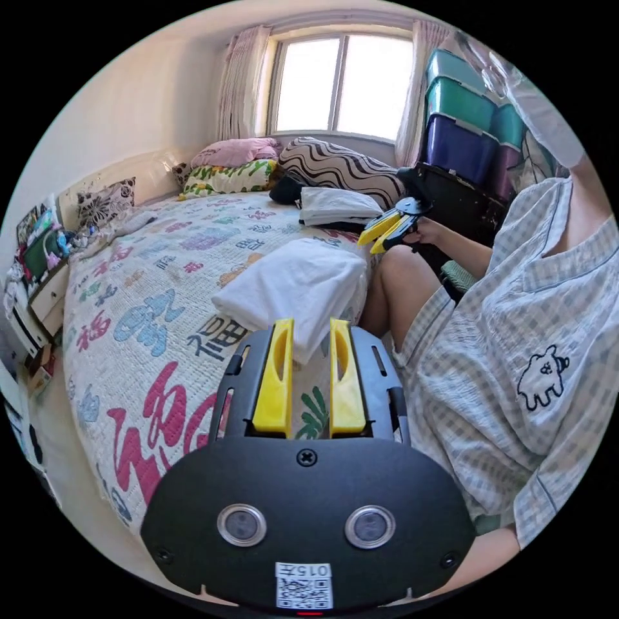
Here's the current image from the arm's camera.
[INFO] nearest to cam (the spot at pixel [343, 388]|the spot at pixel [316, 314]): the spot at pixel [343, 388]
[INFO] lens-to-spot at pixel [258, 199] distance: 36.9 in
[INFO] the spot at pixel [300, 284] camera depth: 11.9 in
